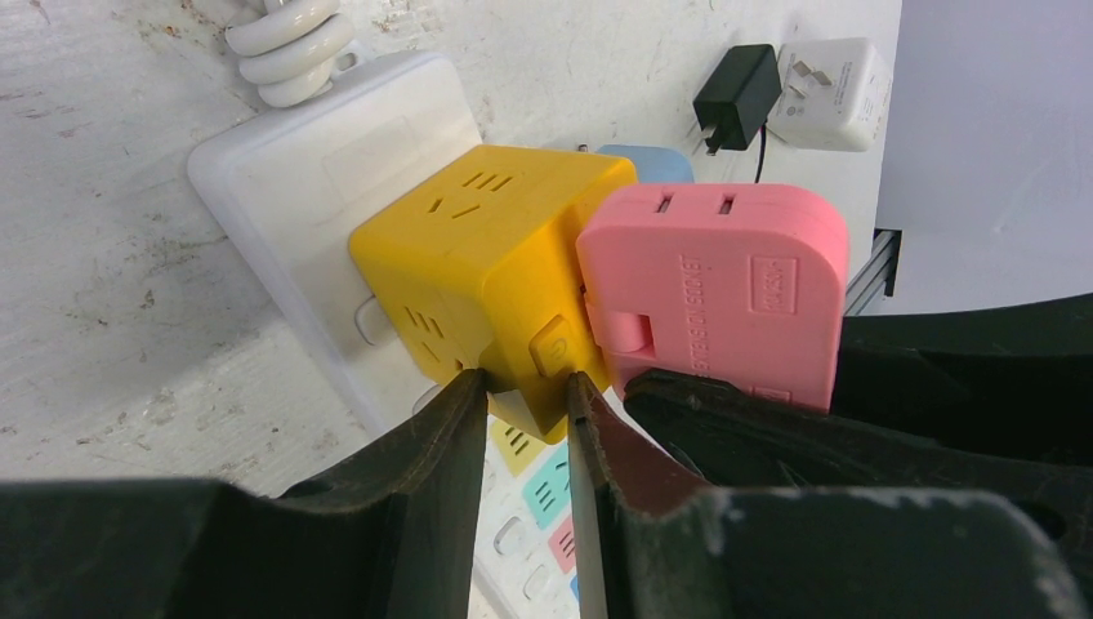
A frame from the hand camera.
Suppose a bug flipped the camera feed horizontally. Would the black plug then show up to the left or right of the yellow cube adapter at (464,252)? left
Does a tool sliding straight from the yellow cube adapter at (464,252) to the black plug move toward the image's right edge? yes
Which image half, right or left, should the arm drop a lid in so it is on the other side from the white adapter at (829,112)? left
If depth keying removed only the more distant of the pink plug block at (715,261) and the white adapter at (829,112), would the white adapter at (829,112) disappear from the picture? yes
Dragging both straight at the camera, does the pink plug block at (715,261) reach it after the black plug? no
